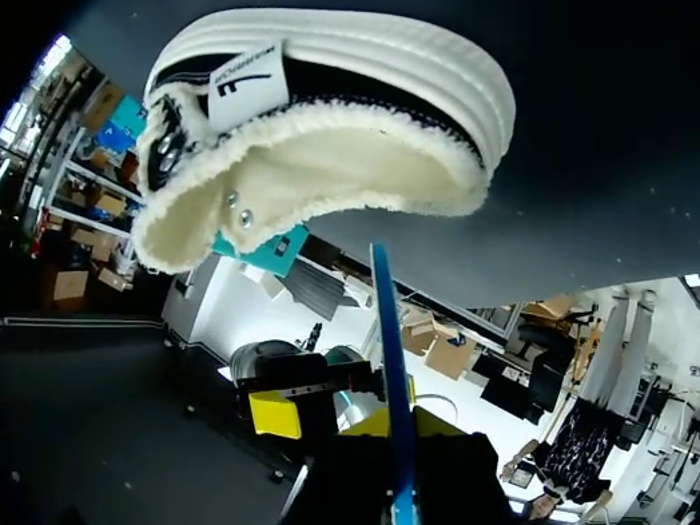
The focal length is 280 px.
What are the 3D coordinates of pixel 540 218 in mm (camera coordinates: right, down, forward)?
(118, -32, 147)

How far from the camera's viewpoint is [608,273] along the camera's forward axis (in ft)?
0.446

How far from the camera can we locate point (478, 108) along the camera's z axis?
7.9 cm

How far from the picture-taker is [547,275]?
0.688 feet

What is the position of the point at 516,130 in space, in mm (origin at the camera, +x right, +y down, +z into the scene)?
(71, -63, 101)

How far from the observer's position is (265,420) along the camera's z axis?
0.151m

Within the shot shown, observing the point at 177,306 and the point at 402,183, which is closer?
the point at 402,183

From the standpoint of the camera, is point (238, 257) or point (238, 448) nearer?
point (238, 257)

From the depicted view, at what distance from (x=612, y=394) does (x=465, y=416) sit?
217.4 cm

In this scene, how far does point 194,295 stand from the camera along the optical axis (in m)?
3.786

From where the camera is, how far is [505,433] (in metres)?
2.584

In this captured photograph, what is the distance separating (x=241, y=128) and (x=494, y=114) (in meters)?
0.089

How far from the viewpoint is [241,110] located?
9.1cm

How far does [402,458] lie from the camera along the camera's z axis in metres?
0.069

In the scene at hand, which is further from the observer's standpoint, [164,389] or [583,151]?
[164,389]

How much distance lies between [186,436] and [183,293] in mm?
2066

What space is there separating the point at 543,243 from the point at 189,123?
230 mm
